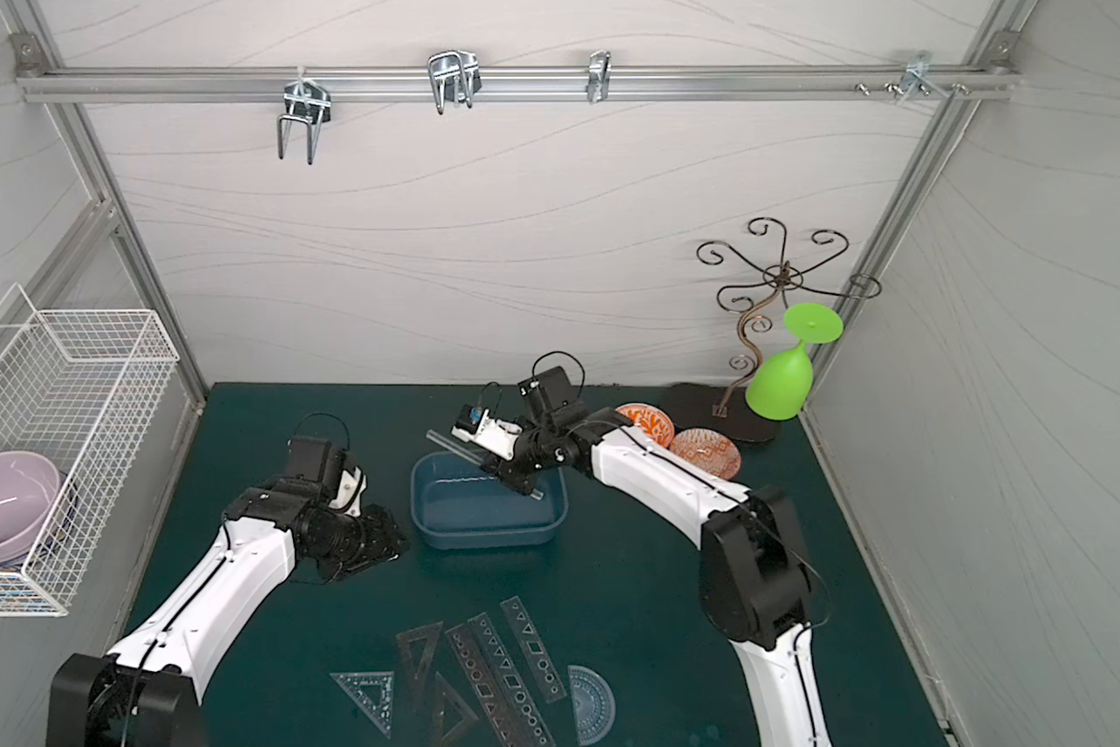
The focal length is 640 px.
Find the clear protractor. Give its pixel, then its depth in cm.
(593, 708), 85.9 cm
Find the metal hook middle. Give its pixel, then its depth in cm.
(454, 71), 77.6 cm
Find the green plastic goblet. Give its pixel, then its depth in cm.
(779, 388), 91.9 cm
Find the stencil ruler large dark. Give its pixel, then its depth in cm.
(484, 659), 89.8 cm
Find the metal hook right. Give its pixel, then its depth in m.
(917, 75), 0.775 m
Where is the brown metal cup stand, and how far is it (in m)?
(728, 413), 1.171 m
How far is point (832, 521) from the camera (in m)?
1.061
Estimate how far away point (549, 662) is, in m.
0.896
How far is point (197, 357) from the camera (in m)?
1.202
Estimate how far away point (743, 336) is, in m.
1.036
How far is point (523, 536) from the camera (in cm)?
99.5
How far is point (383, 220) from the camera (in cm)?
100.1
